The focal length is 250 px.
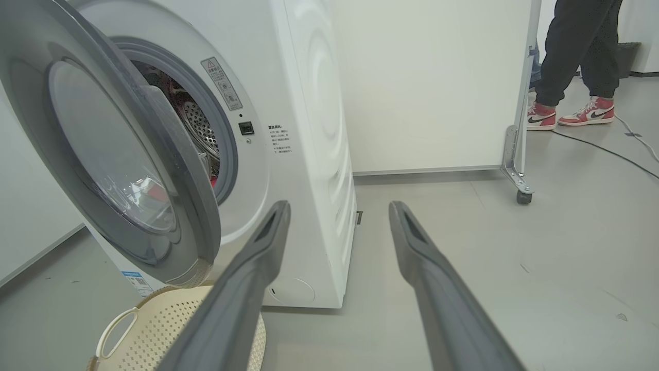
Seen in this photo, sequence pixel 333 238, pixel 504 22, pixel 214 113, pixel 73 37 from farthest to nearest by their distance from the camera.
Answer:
pixel 504 22 > pixel 333 238 > pixel 214 113 > pixel 73 37

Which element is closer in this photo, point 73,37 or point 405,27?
point 73,37

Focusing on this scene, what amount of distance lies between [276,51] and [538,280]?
29.91 inches

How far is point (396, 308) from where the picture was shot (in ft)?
2.02

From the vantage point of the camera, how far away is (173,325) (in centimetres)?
59.1

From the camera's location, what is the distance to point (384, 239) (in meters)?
0.84

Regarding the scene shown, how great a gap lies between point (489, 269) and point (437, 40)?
703 mm

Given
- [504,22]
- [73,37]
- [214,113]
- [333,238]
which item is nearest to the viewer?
[73,37]

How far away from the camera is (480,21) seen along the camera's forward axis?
29.06 inches

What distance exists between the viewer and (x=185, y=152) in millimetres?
265

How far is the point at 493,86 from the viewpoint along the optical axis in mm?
833

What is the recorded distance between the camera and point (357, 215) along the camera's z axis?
99.1 centimetres

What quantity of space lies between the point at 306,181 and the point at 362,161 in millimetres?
674

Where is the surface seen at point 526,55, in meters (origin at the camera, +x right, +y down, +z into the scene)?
(0.620, -0.468, 0.767)

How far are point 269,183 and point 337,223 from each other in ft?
0.66

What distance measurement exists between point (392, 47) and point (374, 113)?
21.6 cm

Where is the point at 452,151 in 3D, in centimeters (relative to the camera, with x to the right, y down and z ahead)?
(48.0, -20.9, 98.3)

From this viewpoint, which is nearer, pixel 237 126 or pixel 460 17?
pixel 237 126

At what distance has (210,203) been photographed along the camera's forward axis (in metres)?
0.30

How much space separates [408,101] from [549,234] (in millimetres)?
611

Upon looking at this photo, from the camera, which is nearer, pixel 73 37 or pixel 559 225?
pixel 73 37

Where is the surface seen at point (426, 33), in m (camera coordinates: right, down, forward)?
(0.304, -0.535, 0.779)

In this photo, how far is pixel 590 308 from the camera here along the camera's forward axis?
0.53 meters
